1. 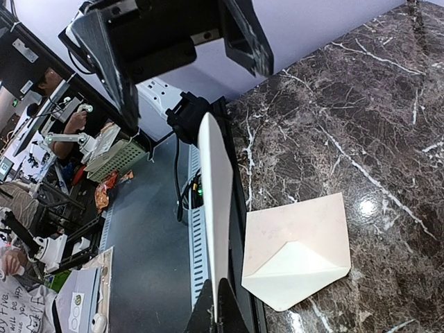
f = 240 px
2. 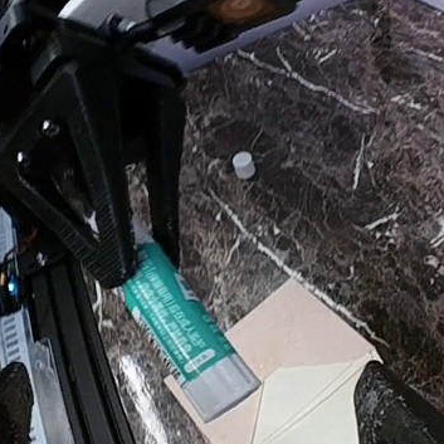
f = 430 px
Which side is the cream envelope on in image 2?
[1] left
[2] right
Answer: 2
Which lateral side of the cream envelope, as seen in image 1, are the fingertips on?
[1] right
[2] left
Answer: 2
